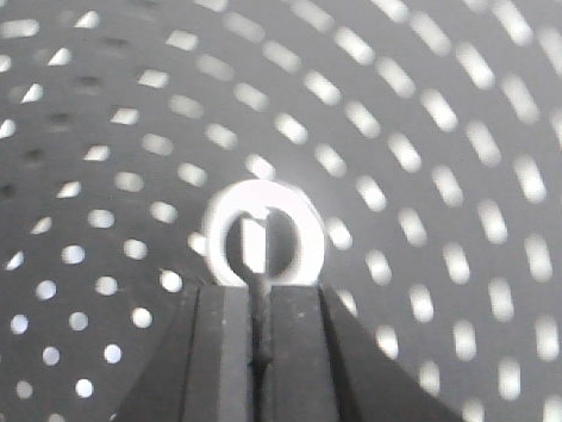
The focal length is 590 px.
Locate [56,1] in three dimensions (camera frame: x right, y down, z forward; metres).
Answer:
(-0.077, -0.072, 0.195)

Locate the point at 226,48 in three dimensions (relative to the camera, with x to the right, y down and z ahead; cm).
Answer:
(-1.8, -5.3, 18.8)

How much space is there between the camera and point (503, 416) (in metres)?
0.18

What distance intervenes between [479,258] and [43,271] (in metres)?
0.14

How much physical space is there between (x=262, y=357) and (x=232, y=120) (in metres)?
0.11

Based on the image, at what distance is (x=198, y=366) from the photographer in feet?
0.29

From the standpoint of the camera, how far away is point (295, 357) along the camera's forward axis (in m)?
0.09

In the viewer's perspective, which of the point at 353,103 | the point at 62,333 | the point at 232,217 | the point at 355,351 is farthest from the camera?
the point at 62,333

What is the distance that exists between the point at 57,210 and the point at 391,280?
11.4 centimetres

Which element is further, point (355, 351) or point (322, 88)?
point (322, 88)

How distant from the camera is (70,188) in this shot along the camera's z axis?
20.1cm

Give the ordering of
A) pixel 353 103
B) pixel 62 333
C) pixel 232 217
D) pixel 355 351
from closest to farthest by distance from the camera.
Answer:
pixel 355 351, pixel 232 217, pixel 353 103, pixel 62 333

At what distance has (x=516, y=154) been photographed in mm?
175

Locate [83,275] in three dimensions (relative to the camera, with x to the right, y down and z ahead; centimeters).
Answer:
(-6.8, 2.2, 20.2)

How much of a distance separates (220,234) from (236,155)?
0.129 feet

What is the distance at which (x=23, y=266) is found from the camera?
0.672ft

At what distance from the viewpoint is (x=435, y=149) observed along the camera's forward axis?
0.18 m

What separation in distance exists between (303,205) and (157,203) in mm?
56

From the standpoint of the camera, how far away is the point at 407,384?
3.12 inches

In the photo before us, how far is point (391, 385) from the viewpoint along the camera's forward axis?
78mm

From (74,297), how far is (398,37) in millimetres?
137

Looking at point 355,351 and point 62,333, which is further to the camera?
point 62,333

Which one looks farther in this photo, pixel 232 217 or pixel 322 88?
pixel 322 88
